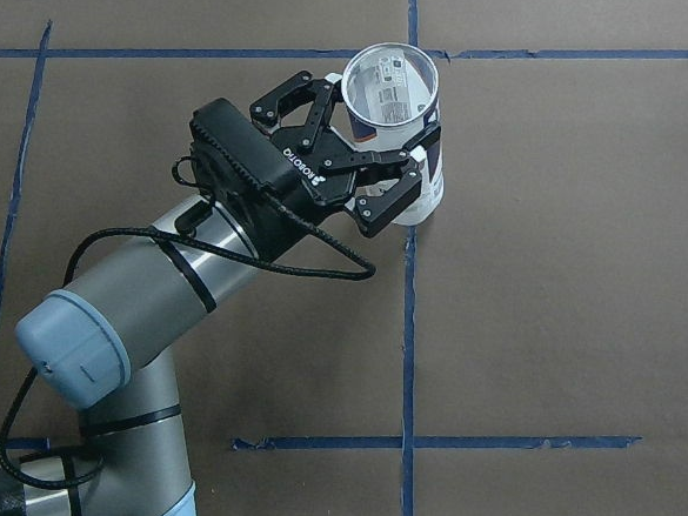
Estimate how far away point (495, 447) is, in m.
0.756
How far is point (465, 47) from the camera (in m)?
0.898
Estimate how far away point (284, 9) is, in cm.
92.0
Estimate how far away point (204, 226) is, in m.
0.563
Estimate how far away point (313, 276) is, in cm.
80.1
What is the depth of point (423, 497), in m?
0.737
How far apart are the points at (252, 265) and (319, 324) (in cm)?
23.1
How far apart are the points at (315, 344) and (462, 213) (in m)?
0.194
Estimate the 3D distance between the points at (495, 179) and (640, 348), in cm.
21.8
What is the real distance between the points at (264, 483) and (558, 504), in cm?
26.5
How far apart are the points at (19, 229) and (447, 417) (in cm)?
46.4
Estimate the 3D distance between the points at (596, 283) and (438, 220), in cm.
16.9
